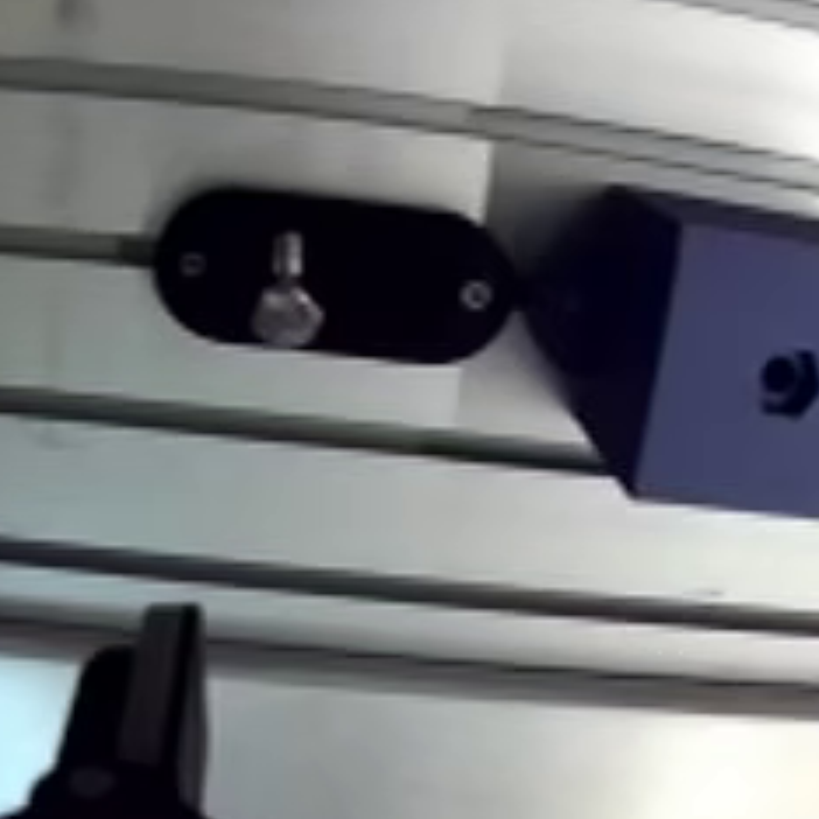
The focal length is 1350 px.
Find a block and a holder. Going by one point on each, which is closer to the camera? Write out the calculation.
Block: at (715, 421), depth ≈ 33.9 cm
Holder: at (404, 285), depth ≈ 38.4 cm
Compare the depths: 33.9 < 38.4
Closer: block
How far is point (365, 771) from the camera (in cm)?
44.1
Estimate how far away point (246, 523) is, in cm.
42.1
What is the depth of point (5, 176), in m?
0.383
